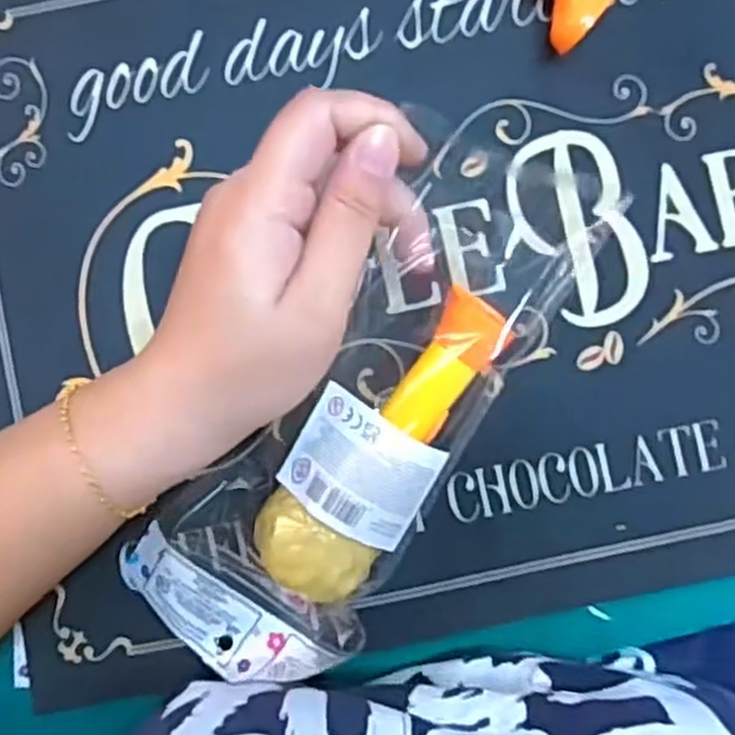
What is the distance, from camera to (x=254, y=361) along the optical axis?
0.24 m

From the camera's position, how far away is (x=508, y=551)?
32.6 centimetres

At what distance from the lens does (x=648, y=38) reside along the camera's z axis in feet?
1.03

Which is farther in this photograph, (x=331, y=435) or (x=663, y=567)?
(x=663, y=567)

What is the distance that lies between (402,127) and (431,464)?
11.4 centimetres

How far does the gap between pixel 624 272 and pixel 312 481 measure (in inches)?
5.95

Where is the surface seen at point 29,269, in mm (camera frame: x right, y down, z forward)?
(-138, -41, 308)

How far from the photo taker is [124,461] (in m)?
0.26

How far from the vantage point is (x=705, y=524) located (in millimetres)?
329

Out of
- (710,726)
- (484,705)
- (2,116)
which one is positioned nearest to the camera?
(710,726)

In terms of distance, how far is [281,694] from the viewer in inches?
9.72

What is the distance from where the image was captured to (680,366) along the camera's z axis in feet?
1.06

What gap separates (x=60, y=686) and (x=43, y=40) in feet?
0.85

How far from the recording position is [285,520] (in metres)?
0.28

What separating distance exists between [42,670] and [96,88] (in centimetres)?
23.4

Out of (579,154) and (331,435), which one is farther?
(579,154)

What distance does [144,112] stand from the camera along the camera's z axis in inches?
11.95

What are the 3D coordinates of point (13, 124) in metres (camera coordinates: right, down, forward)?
(-0.146, -0.100, 0.302)

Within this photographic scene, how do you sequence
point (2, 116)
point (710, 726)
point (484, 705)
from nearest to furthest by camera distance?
point (710, 726) < point (484, 705) < point (2, 116)

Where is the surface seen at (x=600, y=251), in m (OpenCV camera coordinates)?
(0.093, -0.049, 0.318)

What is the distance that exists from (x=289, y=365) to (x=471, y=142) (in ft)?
0.42

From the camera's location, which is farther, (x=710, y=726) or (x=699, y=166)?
(x=699, y=166)

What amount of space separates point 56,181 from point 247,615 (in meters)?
0.19
